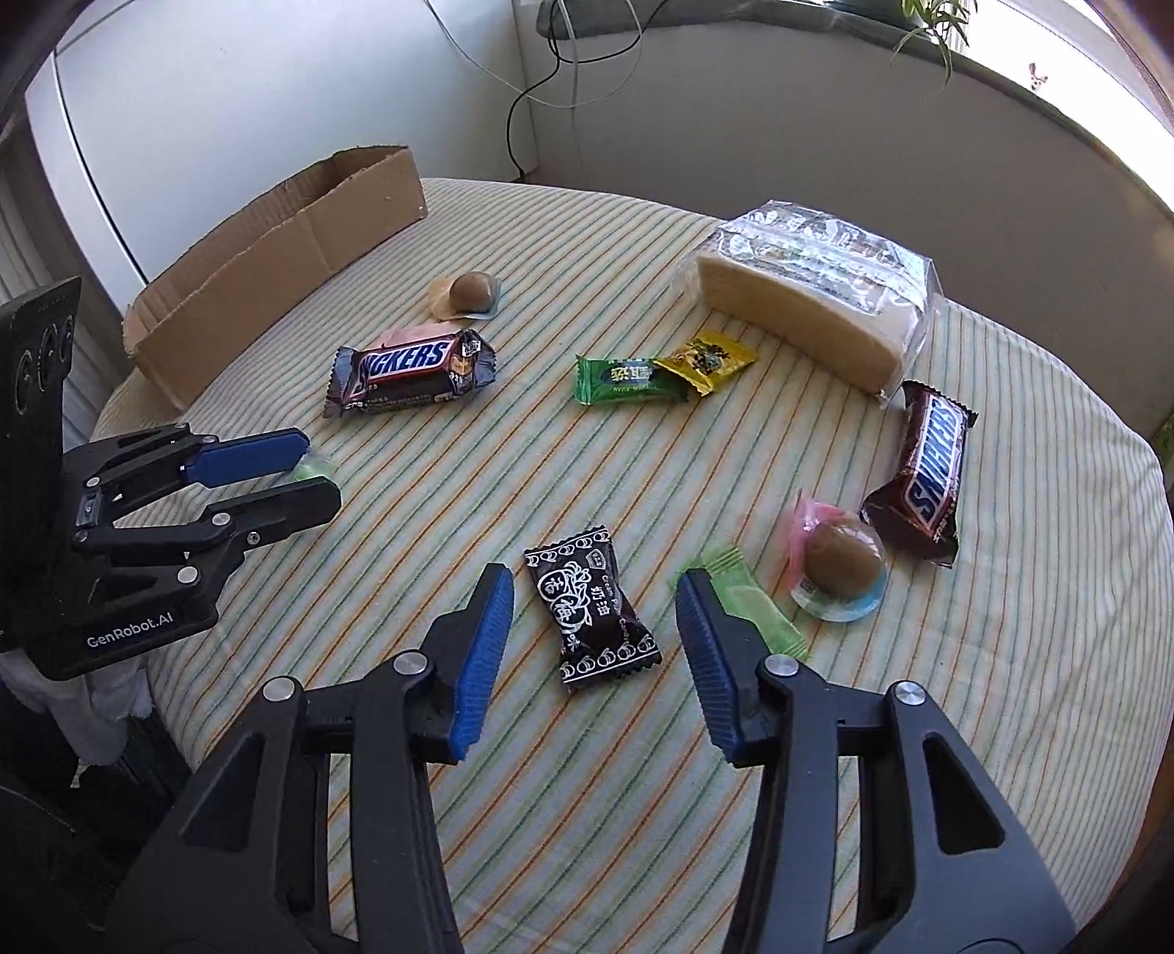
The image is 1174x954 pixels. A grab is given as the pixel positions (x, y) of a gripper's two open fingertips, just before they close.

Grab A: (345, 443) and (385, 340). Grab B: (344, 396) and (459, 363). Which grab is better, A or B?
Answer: A

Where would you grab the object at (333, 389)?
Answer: [[386, 445], [419, 329]]

